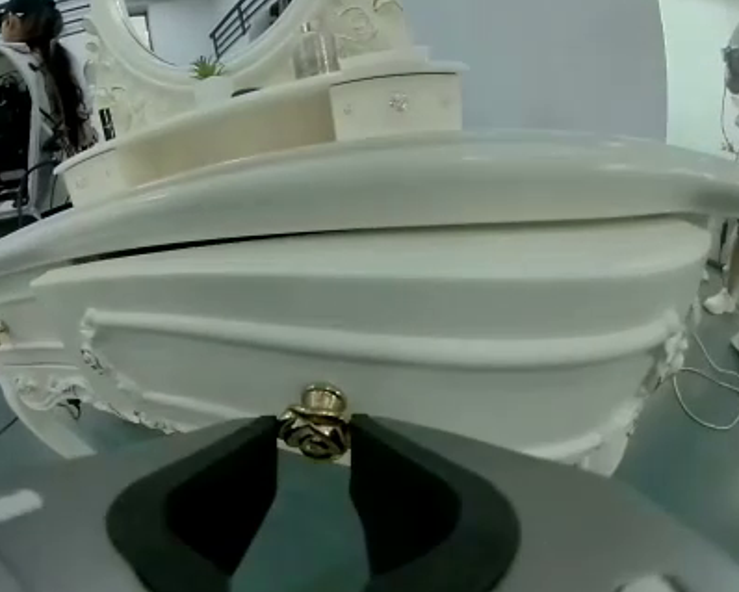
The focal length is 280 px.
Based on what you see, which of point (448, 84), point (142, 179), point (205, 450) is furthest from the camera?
point (142, 179)

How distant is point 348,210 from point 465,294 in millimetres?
48

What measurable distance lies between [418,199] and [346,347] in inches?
2.25

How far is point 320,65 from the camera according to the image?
1.044 ft

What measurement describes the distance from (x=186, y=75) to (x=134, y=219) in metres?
0.465

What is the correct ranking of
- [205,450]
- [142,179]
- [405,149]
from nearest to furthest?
[205,450]
[405,149]
[142,179]

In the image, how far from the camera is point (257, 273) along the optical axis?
0.094 metres

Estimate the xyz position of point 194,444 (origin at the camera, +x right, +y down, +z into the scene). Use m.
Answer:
(-0.050, 0.046, 0.068)

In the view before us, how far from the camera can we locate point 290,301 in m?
0.096

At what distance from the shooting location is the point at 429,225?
112 mm

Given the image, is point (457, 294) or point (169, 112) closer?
point (457, 294)

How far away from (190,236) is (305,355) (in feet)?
0.256

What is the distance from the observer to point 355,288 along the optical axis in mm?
94

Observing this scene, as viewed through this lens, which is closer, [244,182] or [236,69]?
[244,182]

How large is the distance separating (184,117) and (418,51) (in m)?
0.339

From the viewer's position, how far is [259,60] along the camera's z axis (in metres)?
0.348

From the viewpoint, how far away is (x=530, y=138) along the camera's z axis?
0.086 meters

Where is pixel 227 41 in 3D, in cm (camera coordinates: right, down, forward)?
(-24.2, -47.6, 35.8)

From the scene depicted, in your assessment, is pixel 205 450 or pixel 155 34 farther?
pixel 155 34

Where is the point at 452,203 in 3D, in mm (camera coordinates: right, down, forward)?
(28, -30, 91)

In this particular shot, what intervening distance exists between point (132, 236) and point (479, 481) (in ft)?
0.566

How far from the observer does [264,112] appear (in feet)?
1.099

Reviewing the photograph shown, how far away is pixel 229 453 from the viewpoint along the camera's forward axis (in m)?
0.069
